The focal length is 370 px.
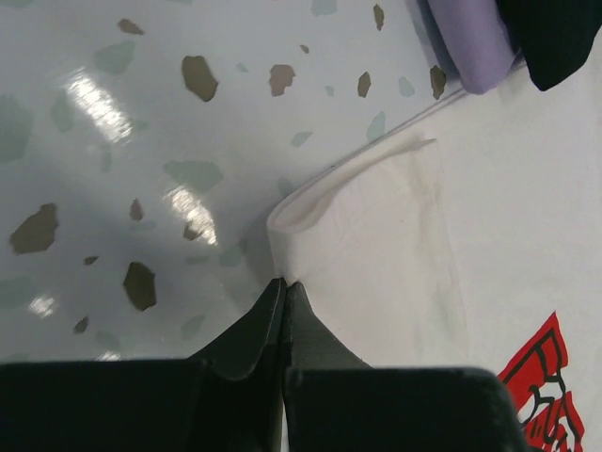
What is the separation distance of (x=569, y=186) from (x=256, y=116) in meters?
0.298

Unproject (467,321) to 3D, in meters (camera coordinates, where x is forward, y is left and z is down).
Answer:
(0.267, -0.117, 0.068)

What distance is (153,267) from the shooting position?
0.155m

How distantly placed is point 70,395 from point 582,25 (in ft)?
0.962

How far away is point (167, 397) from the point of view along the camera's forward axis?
31mm

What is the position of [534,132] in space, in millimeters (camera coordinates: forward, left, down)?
(286, -179, -76)

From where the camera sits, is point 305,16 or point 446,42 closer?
point 305,16

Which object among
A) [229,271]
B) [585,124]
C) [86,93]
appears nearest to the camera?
[86,93]

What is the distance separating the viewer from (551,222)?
0.313m

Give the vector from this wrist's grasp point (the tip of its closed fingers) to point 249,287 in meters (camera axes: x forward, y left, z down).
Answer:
(0.030, 0.020, 0.004)

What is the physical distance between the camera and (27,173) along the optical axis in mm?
130

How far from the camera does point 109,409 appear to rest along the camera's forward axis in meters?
0.031

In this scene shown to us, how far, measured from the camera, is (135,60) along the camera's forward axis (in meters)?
0.143

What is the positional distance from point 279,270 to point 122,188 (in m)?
0.078

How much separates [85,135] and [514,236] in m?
0.292

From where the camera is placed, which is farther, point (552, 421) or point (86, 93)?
point (552, 421)

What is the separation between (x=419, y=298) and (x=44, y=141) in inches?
8.29

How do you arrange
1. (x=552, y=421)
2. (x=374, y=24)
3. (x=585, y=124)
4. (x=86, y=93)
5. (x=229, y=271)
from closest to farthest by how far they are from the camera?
(x=86, y=93) → (x=229, y=271) → (x=374, y=24) → (x=585, y=124) → (x=552, y=421)

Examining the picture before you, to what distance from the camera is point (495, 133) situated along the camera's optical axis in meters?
0.261

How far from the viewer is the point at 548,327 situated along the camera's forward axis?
13.02 inches

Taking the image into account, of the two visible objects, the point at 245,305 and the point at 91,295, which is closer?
the point at 91,295

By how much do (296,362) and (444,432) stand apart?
46 millimetres

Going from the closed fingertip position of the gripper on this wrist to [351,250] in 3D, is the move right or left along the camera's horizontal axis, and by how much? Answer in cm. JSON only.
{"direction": "right", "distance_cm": 3.2}

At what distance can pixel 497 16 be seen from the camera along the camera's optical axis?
0.211m

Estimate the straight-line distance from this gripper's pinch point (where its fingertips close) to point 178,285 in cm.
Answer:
5.0

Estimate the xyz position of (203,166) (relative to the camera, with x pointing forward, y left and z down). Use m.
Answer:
(0.161, 0.045, -0.028)

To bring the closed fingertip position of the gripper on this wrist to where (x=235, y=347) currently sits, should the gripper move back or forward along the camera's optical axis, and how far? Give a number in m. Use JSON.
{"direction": "back", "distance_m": 0.067}
